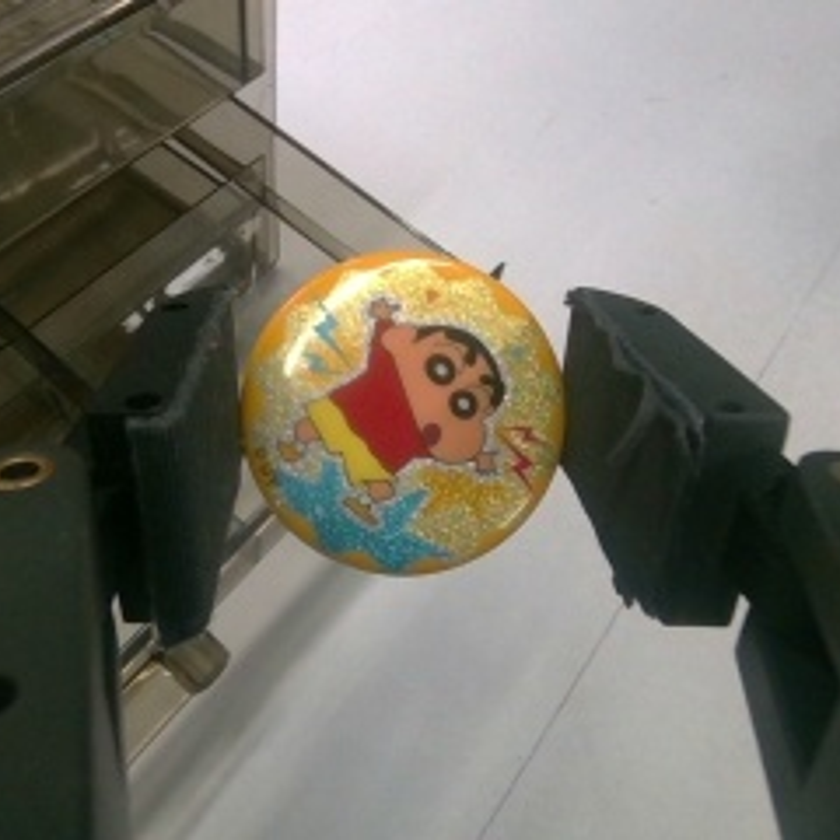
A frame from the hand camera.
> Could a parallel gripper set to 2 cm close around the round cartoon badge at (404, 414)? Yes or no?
No
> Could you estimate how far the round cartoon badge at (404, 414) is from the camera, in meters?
The depth is 0.092 m.
